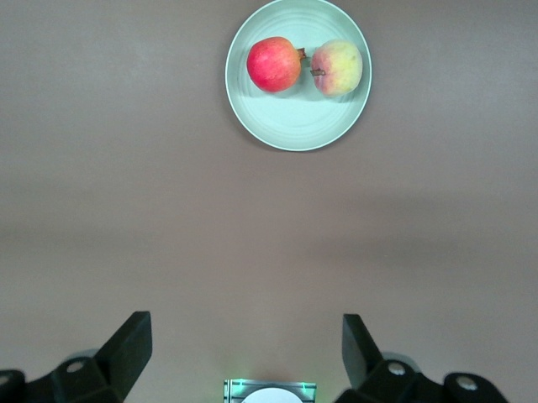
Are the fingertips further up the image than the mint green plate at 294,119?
no

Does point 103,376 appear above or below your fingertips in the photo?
below

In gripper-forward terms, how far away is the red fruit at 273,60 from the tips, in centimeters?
approx. 31.2 cm

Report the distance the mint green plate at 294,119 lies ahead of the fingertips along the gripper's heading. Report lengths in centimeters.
approx. 39.0 cm

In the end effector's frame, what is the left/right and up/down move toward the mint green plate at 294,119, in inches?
right: 2.1 in, then up: 6.0 in

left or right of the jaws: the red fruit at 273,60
right

